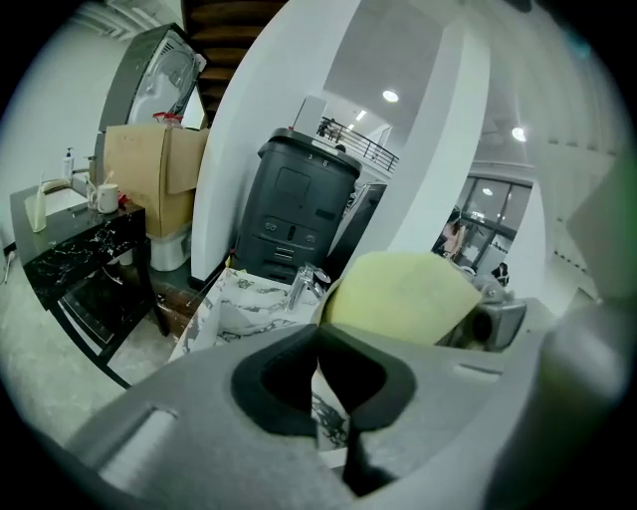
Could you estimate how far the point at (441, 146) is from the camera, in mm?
381 millimetres
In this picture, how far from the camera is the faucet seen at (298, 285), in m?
0.398 metres
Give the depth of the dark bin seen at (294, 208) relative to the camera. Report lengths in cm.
75.6 centimetres
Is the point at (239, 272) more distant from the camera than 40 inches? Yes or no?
no
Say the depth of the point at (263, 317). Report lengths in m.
0.391 metres
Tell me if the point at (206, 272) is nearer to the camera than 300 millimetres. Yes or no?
no
